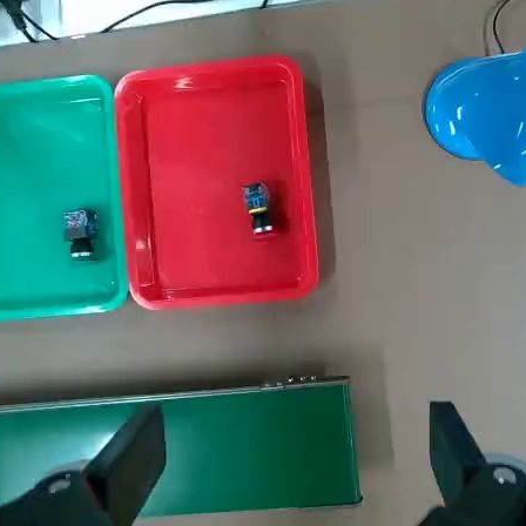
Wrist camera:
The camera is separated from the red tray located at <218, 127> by 64.8 centimeters.
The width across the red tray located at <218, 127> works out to 26.0 centimeters.
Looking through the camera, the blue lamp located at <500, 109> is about 32.8 centimeters away.
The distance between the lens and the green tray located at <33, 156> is 66.3 centimeters.
